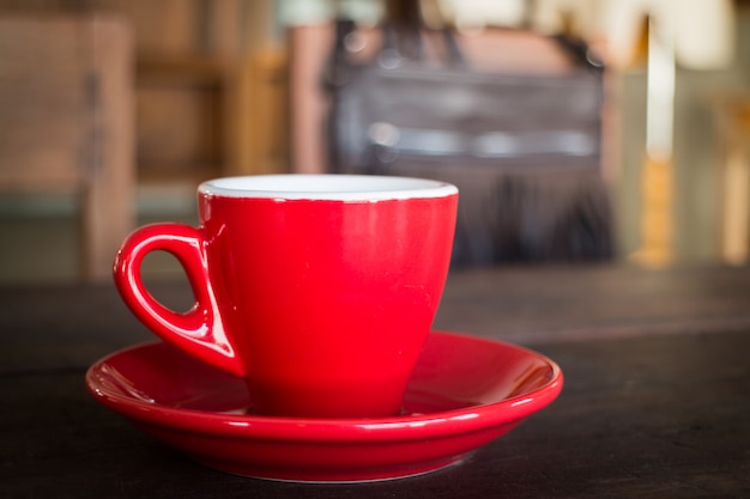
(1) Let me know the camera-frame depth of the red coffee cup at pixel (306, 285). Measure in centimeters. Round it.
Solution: Depth: 46 centimeters.
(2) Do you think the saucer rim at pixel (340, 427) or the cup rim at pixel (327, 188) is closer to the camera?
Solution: It's the saucer rim.
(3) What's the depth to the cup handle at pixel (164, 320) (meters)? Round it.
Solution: Somewhere near 0.48 meters.
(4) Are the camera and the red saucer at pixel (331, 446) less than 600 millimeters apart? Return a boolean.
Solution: true
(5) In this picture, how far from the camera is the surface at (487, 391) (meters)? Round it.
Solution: The depth is 0.52 meters.
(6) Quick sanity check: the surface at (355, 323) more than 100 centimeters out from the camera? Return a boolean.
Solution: false
